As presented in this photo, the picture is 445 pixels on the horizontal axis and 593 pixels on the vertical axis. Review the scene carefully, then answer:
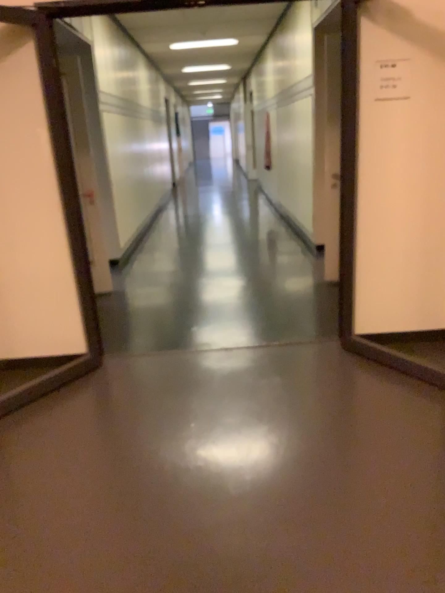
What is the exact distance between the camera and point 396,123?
299cm

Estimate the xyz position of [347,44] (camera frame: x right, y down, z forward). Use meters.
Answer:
(0.71, -1.38, 2.81)

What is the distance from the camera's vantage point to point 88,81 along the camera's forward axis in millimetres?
4551

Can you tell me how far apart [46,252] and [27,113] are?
84cm

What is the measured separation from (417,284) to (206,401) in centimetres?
159

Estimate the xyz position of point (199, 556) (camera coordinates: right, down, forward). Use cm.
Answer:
(-8, 97, 182)

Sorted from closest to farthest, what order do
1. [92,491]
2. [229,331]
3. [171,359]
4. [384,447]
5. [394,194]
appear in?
1. [92,491]
2. [384,447]
3. [394,194]
4. [171,359]
5. [229,331]

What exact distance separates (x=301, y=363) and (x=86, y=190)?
268 cm

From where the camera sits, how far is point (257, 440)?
2471 mm

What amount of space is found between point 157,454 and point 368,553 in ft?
3.46

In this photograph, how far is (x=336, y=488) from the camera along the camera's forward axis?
210cm

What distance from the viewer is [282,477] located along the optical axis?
2.19 m

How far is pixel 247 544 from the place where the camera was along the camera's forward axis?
1858mm

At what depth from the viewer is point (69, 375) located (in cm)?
320

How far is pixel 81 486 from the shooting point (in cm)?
222

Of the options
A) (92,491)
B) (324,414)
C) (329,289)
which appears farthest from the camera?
(329,289)

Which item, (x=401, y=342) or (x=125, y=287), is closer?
(x=401, y=342)

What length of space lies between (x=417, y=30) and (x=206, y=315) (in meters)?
2.47

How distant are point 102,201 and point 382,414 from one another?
3.46m

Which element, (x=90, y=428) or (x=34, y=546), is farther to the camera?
(x=90, y=428)

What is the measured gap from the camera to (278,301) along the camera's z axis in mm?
4359

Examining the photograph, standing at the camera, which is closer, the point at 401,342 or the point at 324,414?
the point at 324,414

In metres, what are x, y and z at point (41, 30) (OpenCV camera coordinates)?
(-1.01, -1.46, 2.80)
